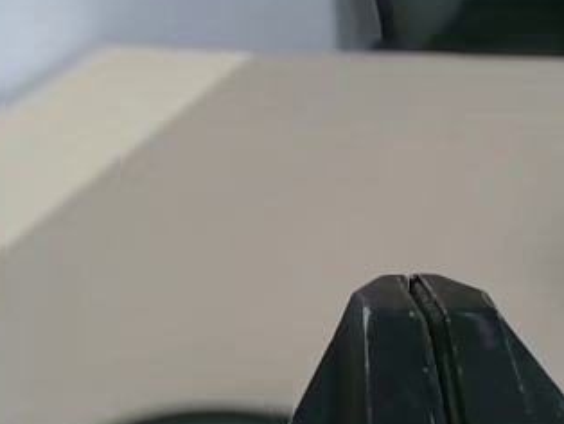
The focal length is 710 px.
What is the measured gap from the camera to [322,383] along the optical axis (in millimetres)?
75

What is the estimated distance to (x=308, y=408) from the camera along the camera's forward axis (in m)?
0.07

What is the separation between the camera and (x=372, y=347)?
2.85 inches

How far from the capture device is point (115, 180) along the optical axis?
1.753 ft

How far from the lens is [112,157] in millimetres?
569

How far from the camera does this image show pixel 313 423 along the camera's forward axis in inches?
2.79

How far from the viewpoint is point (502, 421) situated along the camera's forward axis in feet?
0.21

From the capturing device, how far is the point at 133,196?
1.665 feet
